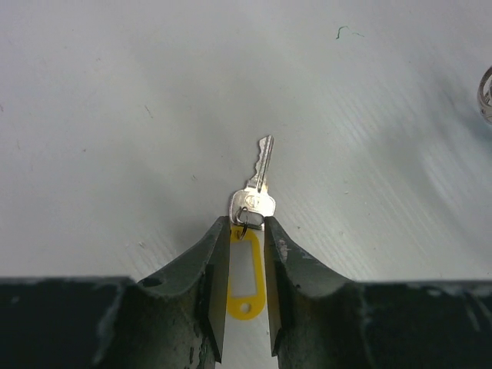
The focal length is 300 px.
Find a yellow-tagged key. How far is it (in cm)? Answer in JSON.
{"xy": [247, 297], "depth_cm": 15.8}
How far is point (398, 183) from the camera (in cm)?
17.5
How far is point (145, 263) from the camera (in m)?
0.154
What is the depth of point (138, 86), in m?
0.163
